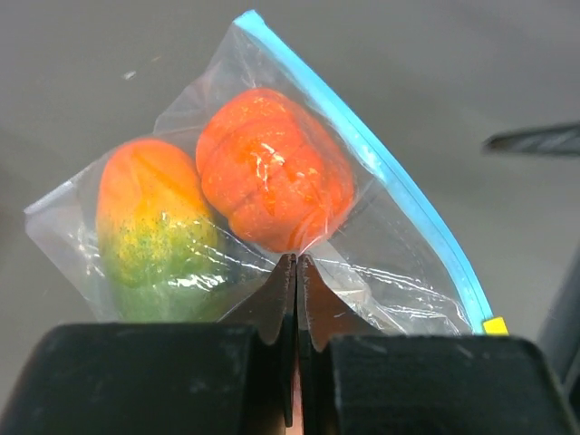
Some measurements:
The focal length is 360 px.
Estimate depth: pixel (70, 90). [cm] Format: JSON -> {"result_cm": 22.6}
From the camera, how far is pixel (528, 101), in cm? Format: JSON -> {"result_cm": 22.5}
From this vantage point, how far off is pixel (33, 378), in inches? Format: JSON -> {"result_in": 1.2}
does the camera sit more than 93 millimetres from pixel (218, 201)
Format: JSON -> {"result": true}
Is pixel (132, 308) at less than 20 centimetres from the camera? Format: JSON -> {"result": true}
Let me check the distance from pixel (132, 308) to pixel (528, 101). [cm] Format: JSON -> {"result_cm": 25.8}
